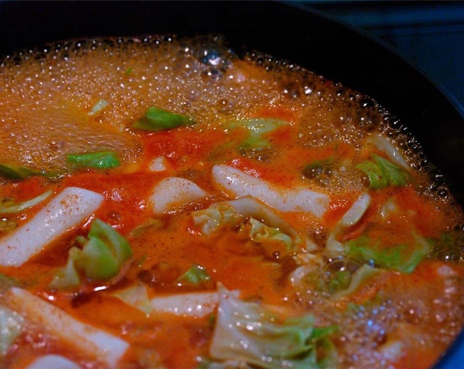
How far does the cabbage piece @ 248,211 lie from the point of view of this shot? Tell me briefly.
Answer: Along the camera's viewing axis, the cabbage piece @ 248,211 is 399 mm out.
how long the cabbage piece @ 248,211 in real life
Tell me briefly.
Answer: The object referred to as the cabbage piece @ 248,211 is roughly 63 mm long.
